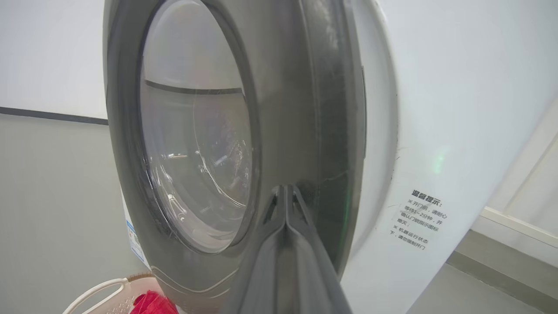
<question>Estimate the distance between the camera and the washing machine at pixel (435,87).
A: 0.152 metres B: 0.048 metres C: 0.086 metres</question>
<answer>A</answer>
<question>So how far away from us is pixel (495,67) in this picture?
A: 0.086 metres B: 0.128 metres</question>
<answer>B</answer>
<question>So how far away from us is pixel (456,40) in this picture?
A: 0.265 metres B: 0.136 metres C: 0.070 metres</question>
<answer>B</answer>
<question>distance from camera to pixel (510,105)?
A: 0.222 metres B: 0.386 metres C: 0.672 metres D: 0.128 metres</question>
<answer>D</answer>
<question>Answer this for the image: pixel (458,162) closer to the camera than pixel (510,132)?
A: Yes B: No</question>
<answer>B</answer>
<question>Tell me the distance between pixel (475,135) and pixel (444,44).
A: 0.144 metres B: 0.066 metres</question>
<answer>B</answer>
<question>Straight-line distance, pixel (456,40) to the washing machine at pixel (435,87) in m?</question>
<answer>0.031 metres</answer>
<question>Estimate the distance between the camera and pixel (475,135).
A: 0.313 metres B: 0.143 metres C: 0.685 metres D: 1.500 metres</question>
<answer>B</answer>
